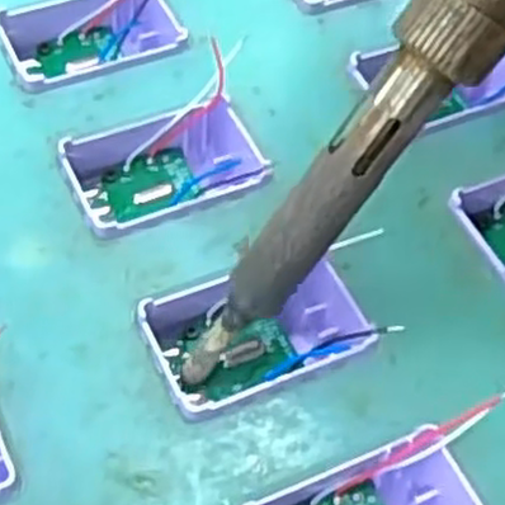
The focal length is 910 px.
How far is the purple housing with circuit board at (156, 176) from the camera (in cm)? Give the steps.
Endpoints: (72, 193), (247, 132)
Actual span ≈ 3.1 cm
Span in pixels = √((247 − 72)² + (193 − 132)²) = 185 px
Depth = focal length × actual span / span in pixels = 910 × 3.1 / 185 = 15.2 cm
